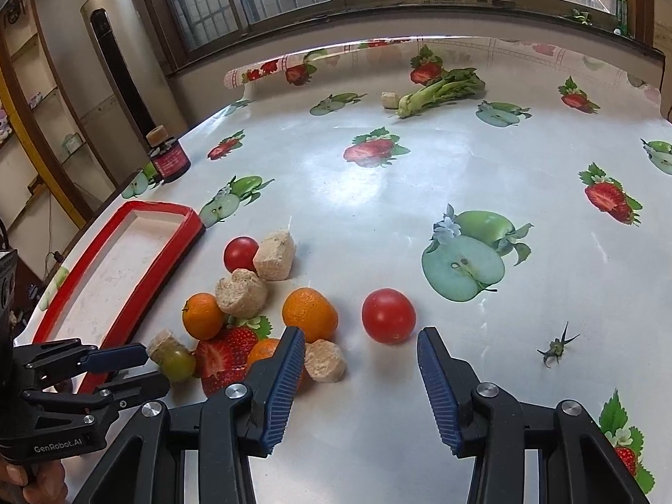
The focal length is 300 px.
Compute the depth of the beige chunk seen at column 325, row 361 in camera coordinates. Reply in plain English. It's 16.0 centimeters away.
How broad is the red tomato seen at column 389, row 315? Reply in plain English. 3.2 centimeters or so.
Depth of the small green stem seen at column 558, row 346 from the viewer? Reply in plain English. Roughly 15.0 centimeters.
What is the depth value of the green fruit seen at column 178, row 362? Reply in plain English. I'd estimate 17.2 centimeters.
